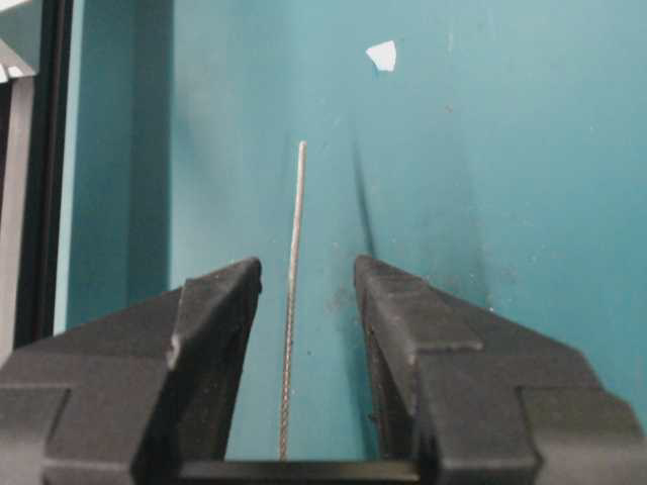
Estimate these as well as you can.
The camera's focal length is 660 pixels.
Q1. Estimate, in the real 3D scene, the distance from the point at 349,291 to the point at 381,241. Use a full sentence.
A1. The distance from the point at 349,291 to the point at 381,241 is 1.8 cm.

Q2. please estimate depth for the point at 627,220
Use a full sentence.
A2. The range from the camera to the point at 627,220 is 19.7 cm.

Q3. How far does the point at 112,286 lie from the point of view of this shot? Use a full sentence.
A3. The z-distance from the camera to the point at 112,286 is 21.0 cm.

